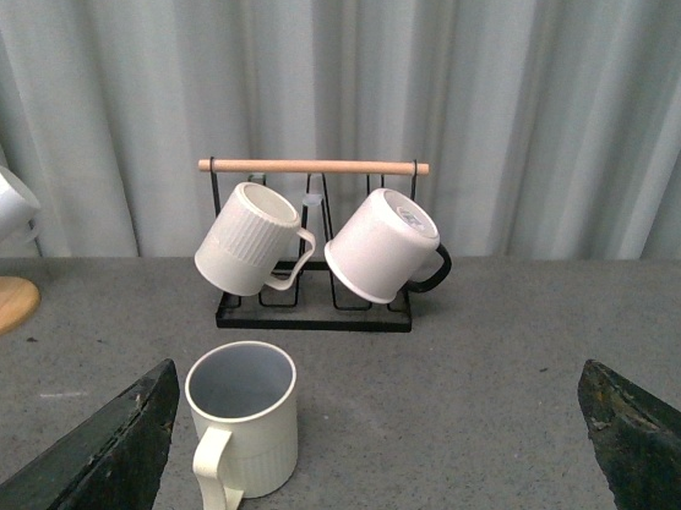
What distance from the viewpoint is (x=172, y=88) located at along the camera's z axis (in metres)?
0.578

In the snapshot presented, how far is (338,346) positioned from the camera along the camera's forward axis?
21.15 inches

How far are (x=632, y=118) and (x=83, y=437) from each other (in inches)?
29.14

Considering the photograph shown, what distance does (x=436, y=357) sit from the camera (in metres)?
0.524

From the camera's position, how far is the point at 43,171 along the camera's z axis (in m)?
0.627

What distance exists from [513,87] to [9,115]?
0.633m

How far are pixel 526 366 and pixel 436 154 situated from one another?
311mm

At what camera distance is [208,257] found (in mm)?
503

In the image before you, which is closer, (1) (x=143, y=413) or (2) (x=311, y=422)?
(1) (x=143, y=413)

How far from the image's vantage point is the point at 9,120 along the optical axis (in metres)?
0.611

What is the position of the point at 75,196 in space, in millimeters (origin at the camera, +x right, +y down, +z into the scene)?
(-353, -78, 639)

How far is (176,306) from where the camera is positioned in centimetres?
59.8

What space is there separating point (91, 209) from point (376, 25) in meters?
0.443

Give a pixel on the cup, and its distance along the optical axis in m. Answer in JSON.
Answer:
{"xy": [245, 436], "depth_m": 0.331}

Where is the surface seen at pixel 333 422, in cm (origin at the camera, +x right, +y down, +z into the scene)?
(-0.6, 15.4, 44.5)

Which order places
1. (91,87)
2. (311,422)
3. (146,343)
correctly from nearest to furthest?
(311,422) < (146,343) < (91,87)

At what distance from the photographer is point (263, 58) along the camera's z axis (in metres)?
0.597

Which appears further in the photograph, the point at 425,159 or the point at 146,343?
the point at 425,159
